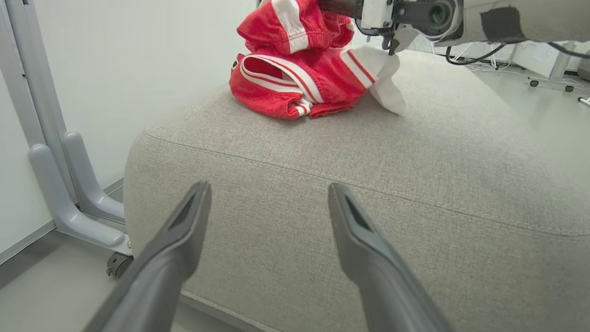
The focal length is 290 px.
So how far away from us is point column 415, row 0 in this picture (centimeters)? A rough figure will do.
30
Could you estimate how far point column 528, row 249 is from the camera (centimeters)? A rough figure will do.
25
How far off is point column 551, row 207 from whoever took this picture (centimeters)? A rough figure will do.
27
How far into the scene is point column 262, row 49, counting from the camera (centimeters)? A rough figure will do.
35
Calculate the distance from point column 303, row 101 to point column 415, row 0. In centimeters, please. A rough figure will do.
15
